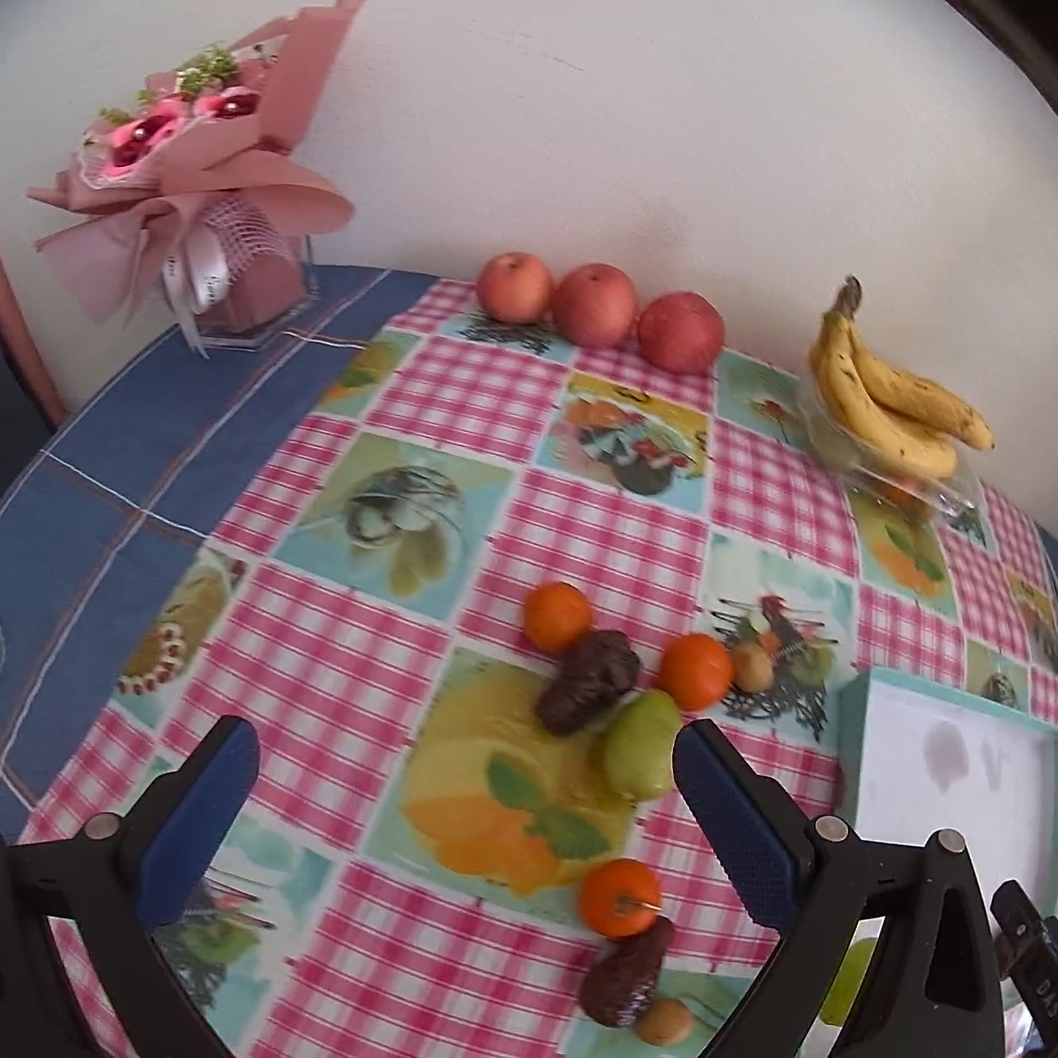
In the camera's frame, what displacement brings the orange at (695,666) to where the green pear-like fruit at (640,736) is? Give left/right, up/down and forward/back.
Left by 3.3 centimetres / down by 2.6 centimetres / back by 1.8 centimetres
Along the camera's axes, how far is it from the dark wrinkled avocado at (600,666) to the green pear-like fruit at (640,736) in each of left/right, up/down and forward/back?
Right by 1.5 centimetres / down by 2.9 centimetres / back by 1.6 centimetres
